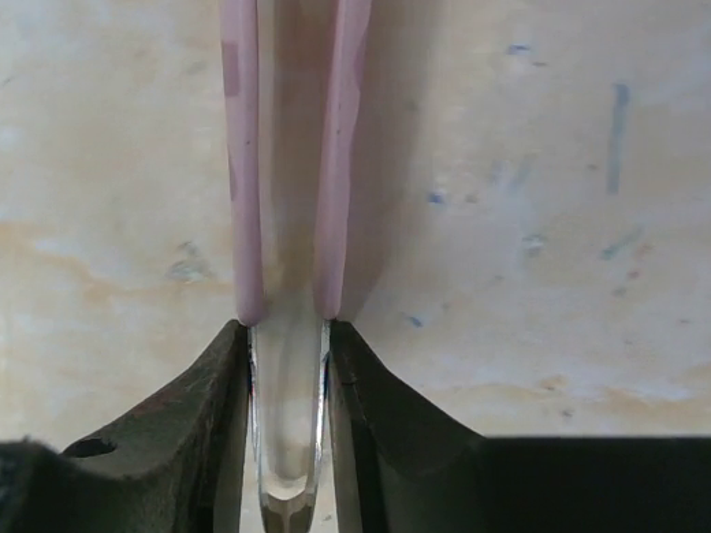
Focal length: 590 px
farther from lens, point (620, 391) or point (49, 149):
Point (620, 391).
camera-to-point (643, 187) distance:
5 inches.
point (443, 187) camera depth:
5 inches.
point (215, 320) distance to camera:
6 inches.
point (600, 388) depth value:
6 inches.
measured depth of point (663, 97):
5 inches.
